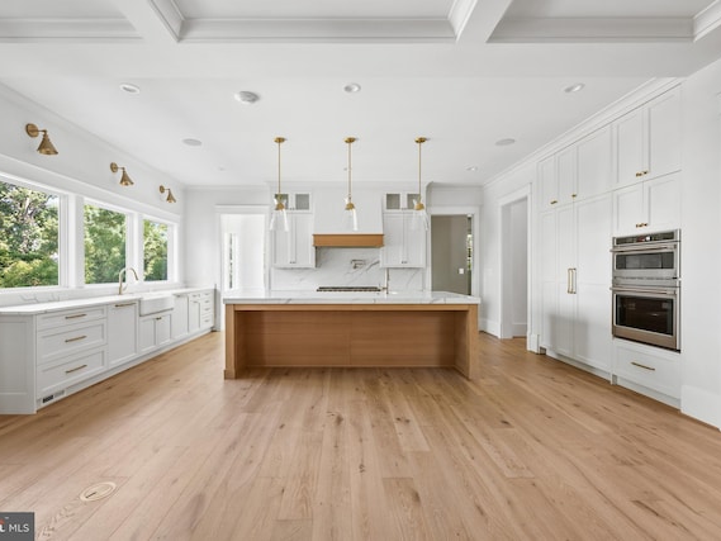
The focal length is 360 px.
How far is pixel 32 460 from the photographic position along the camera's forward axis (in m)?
1.97

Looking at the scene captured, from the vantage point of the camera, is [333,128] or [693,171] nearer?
[693,171]

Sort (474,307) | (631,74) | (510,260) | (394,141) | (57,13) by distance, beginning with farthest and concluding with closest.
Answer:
1. (510,260)
2. (394,141)
3. (474,307)
4. (631,74)
5. (57,13)

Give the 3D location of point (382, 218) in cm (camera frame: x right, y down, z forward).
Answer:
(36, -89, 610)

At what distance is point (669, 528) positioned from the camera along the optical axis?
150cm

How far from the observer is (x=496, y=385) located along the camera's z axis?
11.0 feet

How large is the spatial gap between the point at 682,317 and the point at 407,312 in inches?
86.6

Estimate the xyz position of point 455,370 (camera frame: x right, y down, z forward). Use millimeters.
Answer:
(1013, 1069, 3846)

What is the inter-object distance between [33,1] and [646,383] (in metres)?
5.06

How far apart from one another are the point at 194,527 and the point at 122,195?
4.41 meters

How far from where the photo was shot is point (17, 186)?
3.23 m

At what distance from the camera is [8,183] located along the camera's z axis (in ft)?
10.2

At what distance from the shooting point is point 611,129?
11.3 ft

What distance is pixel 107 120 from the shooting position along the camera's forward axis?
3.56 meters

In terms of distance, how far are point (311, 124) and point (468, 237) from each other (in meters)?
4.92

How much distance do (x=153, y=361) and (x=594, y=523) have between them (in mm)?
4384

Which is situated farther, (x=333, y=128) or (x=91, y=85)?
(x=333, y=128)

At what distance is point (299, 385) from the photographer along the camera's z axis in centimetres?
331

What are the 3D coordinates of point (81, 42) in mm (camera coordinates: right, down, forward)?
(-1710, -1399, 2151)

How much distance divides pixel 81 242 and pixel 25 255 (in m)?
0.60

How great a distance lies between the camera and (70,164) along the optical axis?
145 inches

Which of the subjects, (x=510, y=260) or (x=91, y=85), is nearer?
(x=91, y=85)

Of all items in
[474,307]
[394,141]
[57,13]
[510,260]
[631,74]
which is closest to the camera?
[57,13]
